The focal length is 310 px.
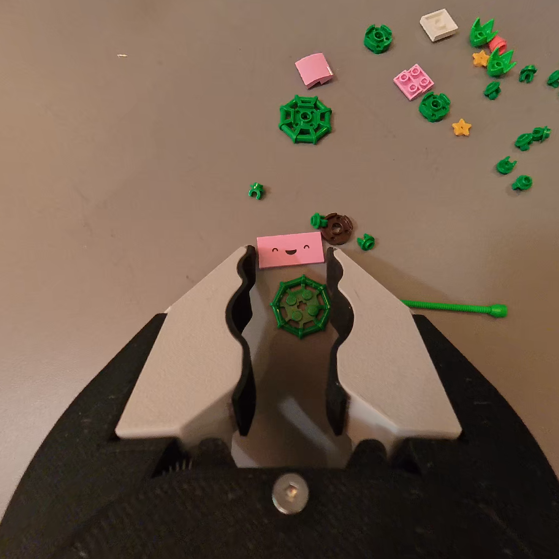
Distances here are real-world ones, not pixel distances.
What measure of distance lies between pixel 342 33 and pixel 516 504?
230mm

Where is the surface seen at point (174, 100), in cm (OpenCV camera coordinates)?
(-5.7, -10.0, 17.6)

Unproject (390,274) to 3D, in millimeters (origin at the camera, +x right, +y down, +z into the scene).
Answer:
(56, -2, 150)

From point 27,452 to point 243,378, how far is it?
0.128m

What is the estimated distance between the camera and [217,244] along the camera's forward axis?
157mm

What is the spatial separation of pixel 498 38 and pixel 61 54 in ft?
0.827

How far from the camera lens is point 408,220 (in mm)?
157

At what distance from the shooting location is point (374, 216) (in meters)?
0.158

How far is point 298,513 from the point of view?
0.160ft

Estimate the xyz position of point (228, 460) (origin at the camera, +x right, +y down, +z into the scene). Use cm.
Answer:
(-0.9, 3.4, 5.8)

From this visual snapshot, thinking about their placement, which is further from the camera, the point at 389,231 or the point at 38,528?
the point at 389,231

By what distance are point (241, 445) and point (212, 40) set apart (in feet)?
0.723

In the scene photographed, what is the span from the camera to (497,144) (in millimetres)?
165

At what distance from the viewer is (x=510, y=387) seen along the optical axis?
0.136 metres

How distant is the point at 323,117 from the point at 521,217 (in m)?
0.119

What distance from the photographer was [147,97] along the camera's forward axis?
0.581ft

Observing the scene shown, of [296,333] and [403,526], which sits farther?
[296,333]

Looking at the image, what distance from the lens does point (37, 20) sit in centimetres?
19.1

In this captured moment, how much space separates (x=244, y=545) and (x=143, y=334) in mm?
60

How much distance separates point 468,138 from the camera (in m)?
0.166
